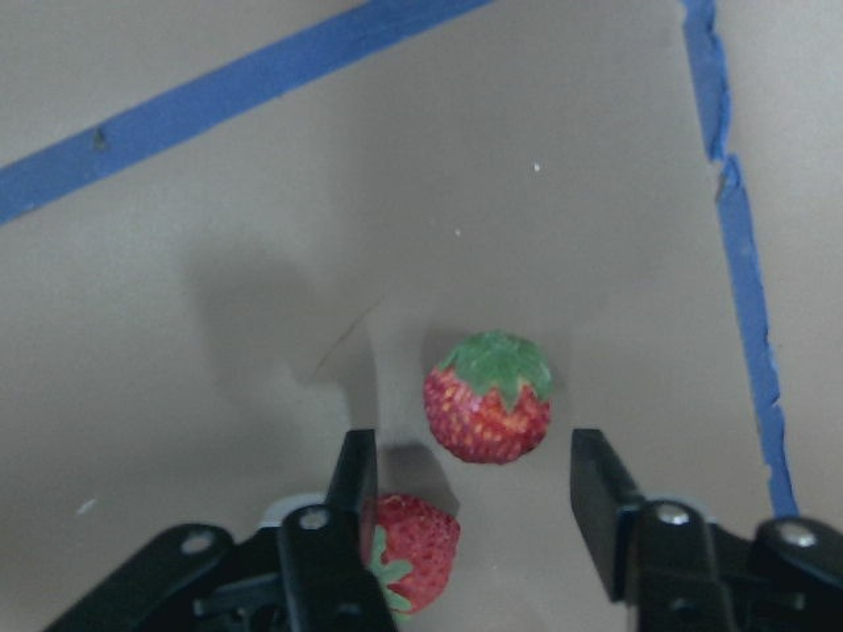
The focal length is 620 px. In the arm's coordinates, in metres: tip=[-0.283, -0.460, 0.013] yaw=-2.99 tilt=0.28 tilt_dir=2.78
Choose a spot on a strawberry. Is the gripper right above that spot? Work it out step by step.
Strawberry: pixel (488, 407)
Spot straight below the gripper: (459, 432)
Offset right in the picture ≈ 0.000 m
Offset up in the picture ≈ 0.023 m
Picture right, in the arm's axes = (cos(yaw), sin(yaw)) = (cos(-2.99), sin(-2.99)) = (-0.989, -0.151)
Picture up, in the arm's axes = (-sin(yaw), cos(yaw)) = (0.151, -0.989)
Move = offset right × picture right + offset up × picture up = 0.000 × (-0.989, -0.151) + 0.023 × (0.151, -0.989) = (0.003, -0.023) m
New position = tip + move = (-0.283, -0.460) + (0.003, -0.023) = (-0.280, -0.483) m
Length of the move = √(0.003² + (-0.023)²) = 0.023 m
Lined up (within 0.02 m)? 0.023 ≥ 0.02, so no
